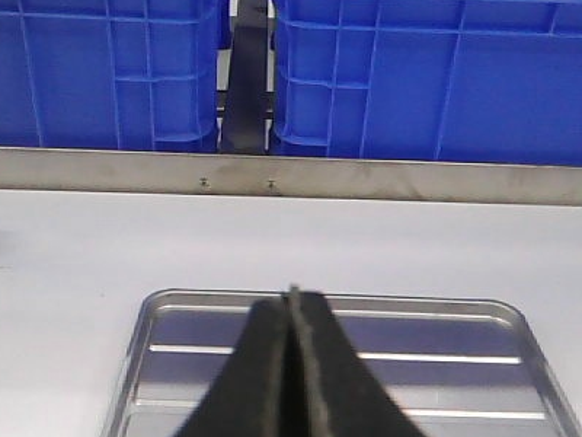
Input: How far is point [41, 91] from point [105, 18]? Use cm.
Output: 8.7
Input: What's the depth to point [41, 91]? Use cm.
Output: 56.6
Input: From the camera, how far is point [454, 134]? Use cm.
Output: 59.7
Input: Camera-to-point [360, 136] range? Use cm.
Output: 59.5
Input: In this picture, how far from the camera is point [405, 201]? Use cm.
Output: 61.2
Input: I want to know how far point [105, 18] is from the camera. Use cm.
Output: 52.7
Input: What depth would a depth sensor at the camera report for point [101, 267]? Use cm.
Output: 50.2
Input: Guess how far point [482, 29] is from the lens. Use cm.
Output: 53.7
